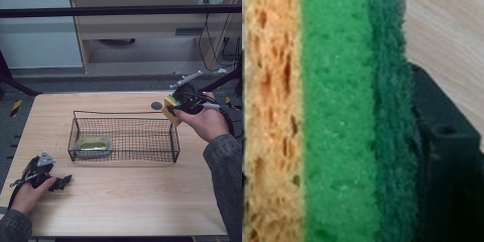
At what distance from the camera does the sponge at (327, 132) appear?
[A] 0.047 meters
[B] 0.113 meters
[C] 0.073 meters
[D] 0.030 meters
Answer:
C
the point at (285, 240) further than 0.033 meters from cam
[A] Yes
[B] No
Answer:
A
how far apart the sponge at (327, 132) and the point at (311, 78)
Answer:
0.009 meters
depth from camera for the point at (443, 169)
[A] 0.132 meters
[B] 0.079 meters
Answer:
B
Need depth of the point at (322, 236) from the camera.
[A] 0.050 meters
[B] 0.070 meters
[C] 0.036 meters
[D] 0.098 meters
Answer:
B
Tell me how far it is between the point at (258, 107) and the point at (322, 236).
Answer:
0.021 meters
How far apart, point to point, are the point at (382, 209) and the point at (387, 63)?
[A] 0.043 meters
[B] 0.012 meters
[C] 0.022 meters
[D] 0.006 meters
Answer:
C
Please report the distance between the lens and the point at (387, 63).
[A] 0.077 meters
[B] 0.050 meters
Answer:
A
